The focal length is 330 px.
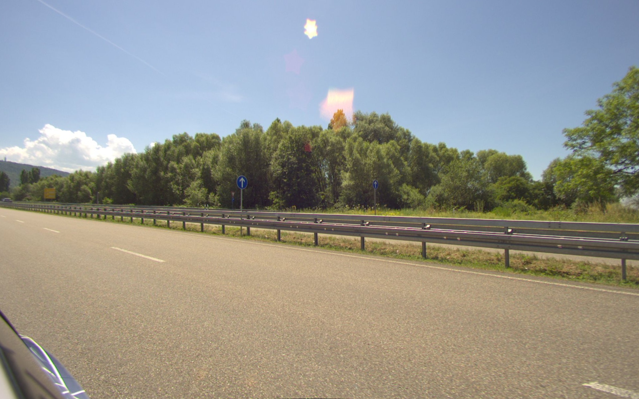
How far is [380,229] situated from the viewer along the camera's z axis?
9.50 m

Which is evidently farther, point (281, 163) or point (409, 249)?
point (281, 163)

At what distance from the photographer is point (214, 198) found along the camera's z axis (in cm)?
5344

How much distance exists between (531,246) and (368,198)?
122 ft

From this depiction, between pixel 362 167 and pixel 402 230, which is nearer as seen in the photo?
pixel 402 230

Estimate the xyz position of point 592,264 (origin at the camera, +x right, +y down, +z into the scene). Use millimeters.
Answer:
(5967, 1374, 7132)

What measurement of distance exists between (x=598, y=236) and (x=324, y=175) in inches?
2058

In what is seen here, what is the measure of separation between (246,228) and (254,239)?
3.26 metres

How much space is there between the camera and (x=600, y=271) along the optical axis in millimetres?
6744

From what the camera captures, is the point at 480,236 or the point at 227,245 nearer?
the point at 480,236

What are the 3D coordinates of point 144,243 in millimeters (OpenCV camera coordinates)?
(-5945, 1526, 11594)

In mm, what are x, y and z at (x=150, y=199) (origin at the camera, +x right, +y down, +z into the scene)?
(-30112, 108, 61157)

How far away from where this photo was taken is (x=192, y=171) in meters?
58.8

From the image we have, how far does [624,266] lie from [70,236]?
18.4 metres

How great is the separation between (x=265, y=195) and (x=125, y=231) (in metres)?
34.5

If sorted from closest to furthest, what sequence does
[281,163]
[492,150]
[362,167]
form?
[362,167] < [281,163] < [492,150]

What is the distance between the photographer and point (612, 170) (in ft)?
65.9

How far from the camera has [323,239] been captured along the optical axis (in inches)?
482

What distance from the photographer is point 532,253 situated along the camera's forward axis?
825cm

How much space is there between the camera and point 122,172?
7224 centimetres

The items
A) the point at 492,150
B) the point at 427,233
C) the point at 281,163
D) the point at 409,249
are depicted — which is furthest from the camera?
the point at 492,150

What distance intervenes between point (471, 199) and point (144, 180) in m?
56.0

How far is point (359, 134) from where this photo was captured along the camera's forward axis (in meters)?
53.0
